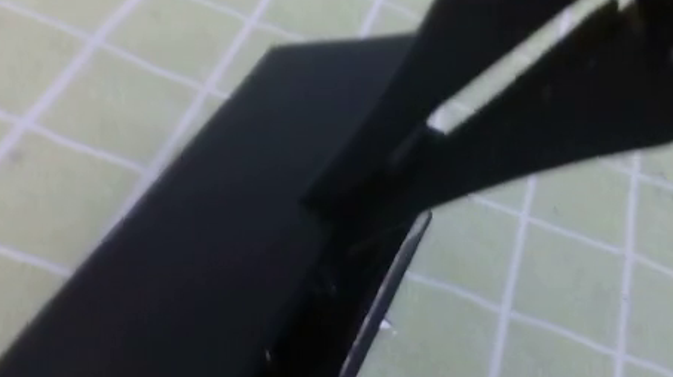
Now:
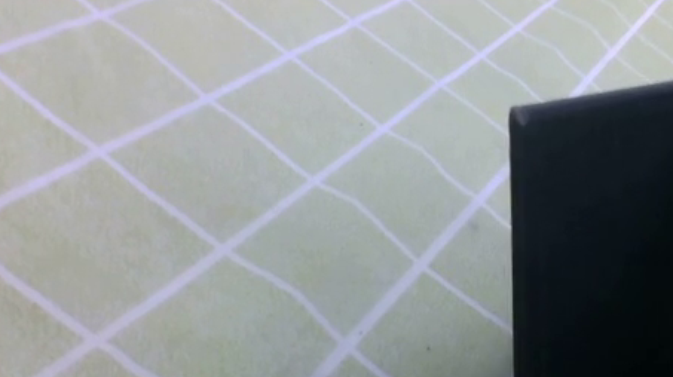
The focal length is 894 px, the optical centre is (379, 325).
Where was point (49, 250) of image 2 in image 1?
out of view
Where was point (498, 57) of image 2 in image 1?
out of view
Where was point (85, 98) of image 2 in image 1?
out of view
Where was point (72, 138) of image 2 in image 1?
out of view
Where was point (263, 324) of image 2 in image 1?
out of view
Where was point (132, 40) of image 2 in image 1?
out of view
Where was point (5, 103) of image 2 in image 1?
out of view
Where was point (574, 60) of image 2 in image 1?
out of view
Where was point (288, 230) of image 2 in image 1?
out of view
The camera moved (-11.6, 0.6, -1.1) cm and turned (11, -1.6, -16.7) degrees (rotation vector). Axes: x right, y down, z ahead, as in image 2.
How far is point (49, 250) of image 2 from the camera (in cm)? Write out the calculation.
Same point in image 1: out of view, so can't triangulate
Depth ~ 19.6 cm
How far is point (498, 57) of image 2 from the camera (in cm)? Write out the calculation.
Same point in image 1: out of view, so can't triangulate
Depth ~ 36.8 cm
